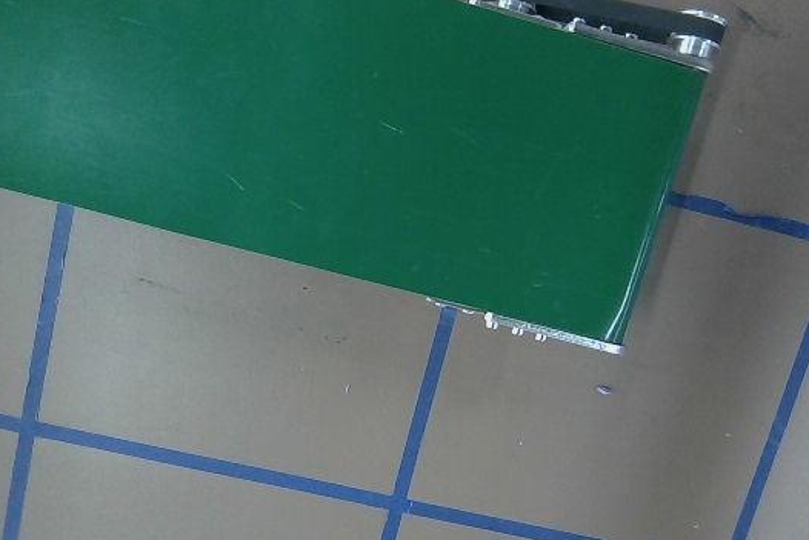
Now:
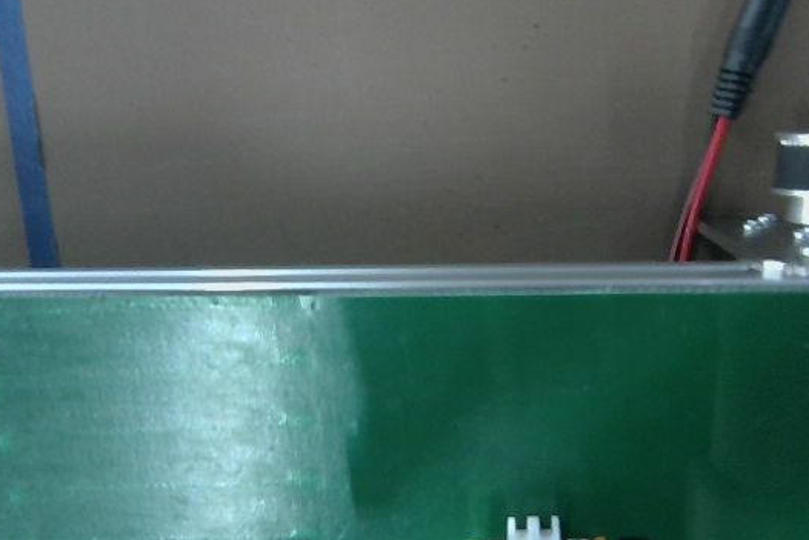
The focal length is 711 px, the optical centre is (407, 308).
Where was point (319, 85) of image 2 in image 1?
out of view
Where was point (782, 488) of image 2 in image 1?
[457, 98]
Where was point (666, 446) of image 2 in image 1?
[415, 67]
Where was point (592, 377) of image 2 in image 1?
[393, 27]
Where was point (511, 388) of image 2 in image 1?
[358, 23]
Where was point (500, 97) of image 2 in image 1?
out of view
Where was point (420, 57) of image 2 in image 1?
out of view
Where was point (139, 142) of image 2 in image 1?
out of view
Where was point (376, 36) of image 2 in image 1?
out of view
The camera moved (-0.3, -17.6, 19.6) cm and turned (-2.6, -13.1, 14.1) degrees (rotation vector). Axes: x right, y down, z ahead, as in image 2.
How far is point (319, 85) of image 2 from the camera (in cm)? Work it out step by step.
In image 1: out of view, so can't triangulate
Depth ≈ 21.3 cm
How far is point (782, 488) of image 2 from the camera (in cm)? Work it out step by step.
In image 1: (457, 98)
Lens distortion: small
Without the rotation = (457, 98) rotated by (2.6, 13.1, -14.1) degrees = (566, 28)
Shift in y = 28 - 488 = -460 px
Pixels from centre = 28 - 308 = -280 px
Depth = (focal length × move down - pixels from centre × move ahead) / shift = (711 × (-17.6) - (-280) × 19.6) / (-460) = (-12513.6 - (-5488)) / (-460) = -7025.6 / (-460) = 15.3 cm
